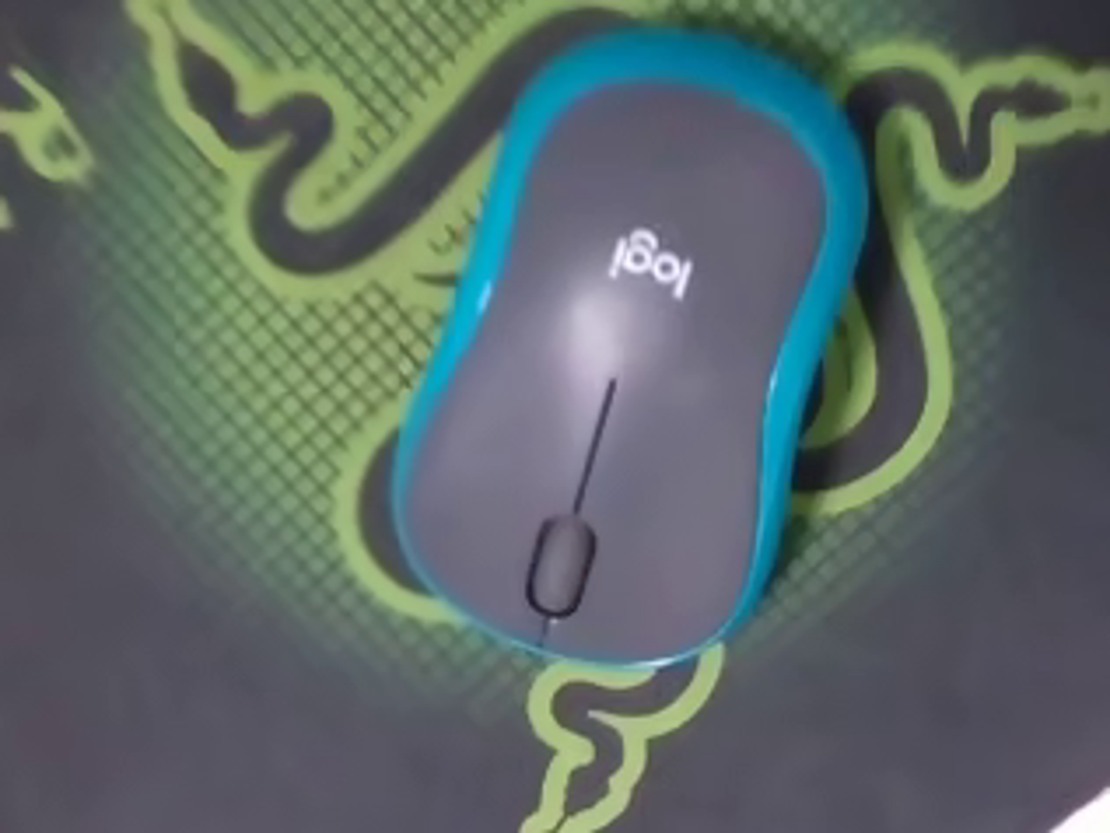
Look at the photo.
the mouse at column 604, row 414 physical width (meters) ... 0.052
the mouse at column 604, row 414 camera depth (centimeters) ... 30.0
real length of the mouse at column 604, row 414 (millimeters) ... 97
